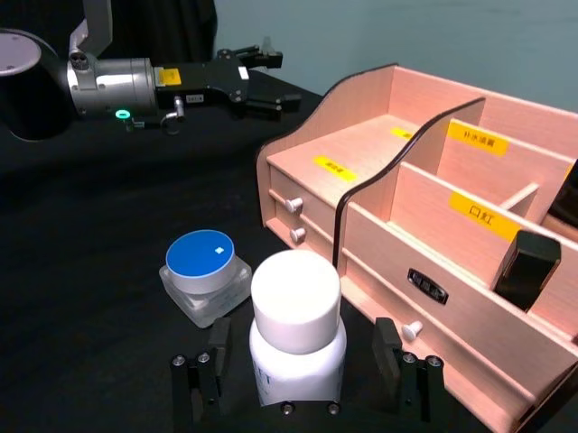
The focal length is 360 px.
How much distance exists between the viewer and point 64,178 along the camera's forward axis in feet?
1.59

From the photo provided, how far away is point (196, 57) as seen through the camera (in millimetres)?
944

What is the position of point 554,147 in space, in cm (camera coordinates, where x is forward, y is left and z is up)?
(29.2, -22.2, 5.8)

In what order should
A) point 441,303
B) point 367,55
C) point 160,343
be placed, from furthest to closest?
point 367,55
point 160,343
point 441,303

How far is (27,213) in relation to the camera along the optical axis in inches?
16.65

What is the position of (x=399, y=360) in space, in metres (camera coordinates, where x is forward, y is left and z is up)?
(0.140, -0.045, -0.057)

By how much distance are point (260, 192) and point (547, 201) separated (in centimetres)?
24.1

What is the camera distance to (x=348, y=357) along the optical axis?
27.4 cm

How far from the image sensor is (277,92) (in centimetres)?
72.5

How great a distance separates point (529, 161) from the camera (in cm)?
26.2

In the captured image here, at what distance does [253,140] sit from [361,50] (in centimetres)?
23.8

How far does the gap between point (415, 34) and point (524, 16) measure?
0.461 ft

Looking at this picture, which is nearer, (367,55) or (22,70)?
(22,70)

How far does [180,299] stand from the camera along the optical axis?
28.8cm

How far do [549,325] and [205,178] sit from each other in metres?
0.39

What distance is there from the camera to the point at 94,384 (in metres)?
0.26

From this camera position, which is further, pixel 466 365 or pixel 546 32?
pixel 546 32

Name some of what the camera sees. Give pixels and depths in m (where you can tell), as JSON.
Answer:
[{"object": "white bottle", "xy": [294, 298]}, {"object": "tiered storage box", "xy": [470, 306], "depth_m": 0.208}]
